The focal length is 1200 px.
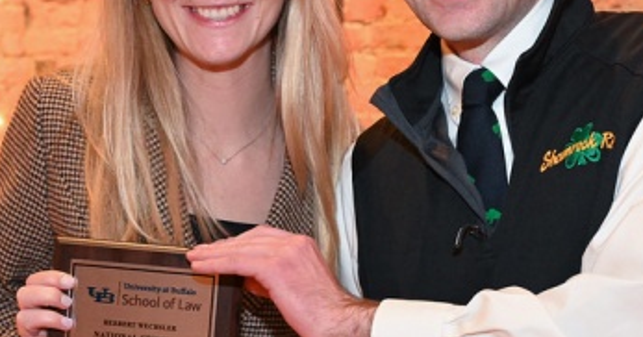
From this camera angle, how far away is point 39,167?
204 cm

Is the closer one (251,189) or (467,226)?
(467,226)

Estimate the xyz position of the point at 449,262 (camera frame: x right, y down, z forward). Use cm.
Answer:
(18, 13, 171)

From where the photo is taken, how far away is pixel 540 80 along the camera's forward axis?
1706mm

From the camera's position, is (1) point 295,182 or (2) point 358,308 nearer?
(2) point 358,308

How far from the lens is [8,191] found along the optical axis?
205 centimetres

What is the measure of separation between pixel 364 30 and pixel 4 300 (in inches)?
80.6

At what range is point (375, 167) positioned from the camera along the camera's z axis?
1.92 m

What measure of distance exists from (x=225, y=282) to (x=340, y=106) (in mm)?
550

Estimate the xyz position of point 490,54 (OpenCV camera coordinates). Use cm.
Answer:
(25, -17, 177)

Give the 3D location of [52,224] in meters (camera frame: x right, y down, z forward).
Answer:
(-0.45, 0.09, 2.05)

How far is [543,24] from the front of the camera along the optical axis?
1762mm

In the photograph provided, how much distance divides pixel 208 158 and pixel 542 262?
734 mm

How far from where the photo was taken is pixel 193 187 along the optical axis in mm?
2044

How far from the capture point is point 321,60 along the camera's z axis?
2136 millimetres

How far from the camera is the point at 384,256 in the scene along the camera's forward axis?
1829mm

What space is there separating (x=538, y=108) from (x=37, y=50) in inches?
125

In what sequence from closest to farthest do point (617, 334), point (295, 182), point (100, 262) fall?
point (617, 334), point (100, 262), point (295, 182)

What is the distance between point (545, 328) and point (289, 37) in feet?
2.81

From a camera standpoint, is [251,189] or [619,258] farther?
[251,189]

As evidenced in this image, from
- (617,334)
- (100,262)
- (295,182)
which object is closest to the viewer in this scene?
(617,334)

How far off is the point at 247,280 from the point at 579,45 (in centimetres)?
58

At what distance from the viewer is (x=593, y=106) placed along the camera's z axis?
162cm
